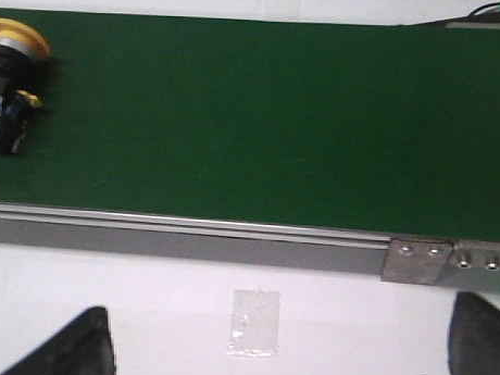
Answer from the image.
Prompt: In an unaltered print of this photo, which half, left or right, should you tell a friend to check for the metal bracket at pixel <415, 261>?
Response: right

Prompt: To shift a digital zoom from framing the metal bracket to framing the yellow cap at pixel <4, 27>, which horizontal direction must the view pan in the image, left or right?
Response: left

